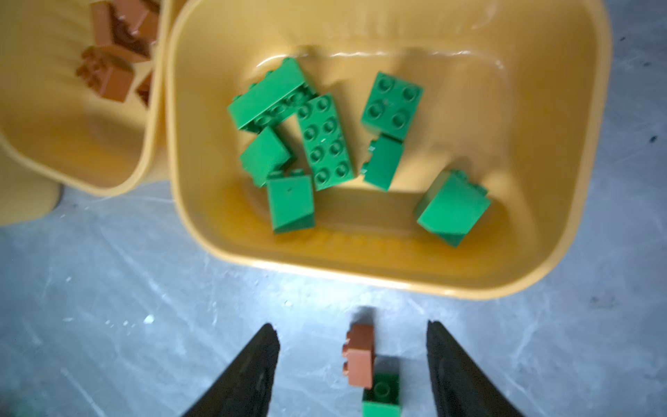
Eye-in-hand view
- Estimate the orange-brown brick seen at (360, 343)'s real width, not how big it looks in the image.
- About 2.5 cm.
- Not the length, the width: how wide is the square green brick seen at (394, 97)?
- About 3.0 cm.
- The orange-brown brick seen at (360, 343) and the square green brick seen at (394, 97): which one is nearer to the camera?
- The square green brick.
